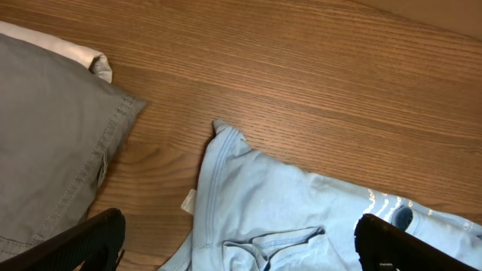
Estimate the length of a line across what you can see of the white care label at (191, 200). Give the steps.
Physical span ≈ 2.6 cm
Endpoints: (186, 211), (196, 191)
Span in pixels = √((196 − 186)² + (211 − 191)²) = 22 px
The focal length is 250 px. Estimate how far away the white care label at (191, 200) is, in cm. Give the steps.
Distance = focal length × physical span / span in pixels = 250 × 2.6 / 22 = 29.5 cm
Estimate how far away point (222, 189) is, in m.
0.287
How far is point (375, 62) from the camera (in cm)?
34.2
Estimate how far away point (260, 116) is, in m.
0.312
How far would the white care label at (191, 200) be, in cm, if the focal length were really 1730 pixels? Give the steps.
Distance = focal length × physical span / span in pixels = 1730 × 2.6 / 22 = 204.5 cm
